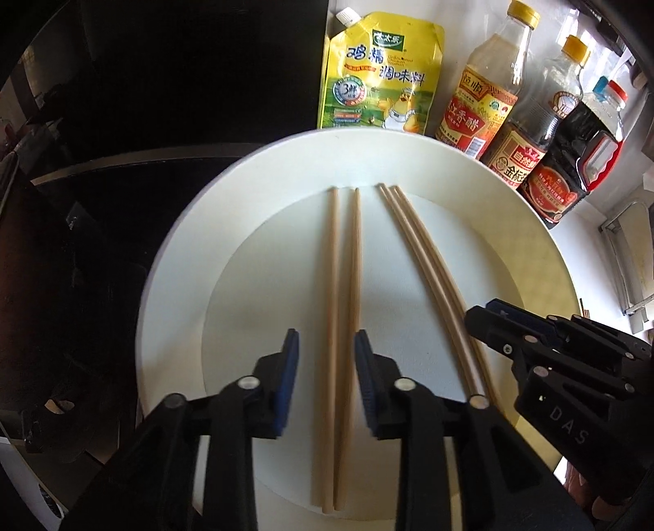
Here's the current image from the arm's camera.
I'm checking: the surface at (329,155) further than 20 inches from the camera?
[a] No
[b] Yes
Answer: a
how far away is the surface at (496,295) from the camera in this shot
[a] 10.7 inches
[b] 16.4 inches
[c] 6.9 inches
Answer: c
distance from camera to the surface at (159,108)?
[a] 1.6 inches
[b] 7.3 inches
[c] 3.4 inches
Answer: b
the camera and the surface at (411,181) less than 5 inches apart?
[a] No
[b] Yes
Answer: a
